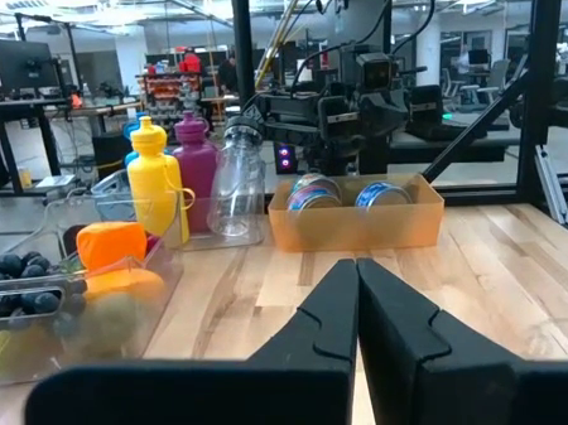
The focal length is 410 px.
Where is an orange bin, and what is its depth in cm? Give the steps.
Pixel: (352, 223)
Edges: (269, 217), (445, 210)
Size in the image = √((445 − 269)² + (217 − 210)²) = 176 px
Physical size ≈ 24.8 cm
Depth = focal length × physical size ÷ size in the image = 410 × 24.8 ÷ 176 = 57.8 cm
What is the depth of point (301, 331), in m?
0.066
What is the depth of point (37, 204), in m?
4.031
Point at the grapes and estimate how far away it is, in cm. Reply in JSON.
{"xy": [15, 284], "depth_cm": 31.8}
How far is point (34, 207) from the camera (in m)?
3.991
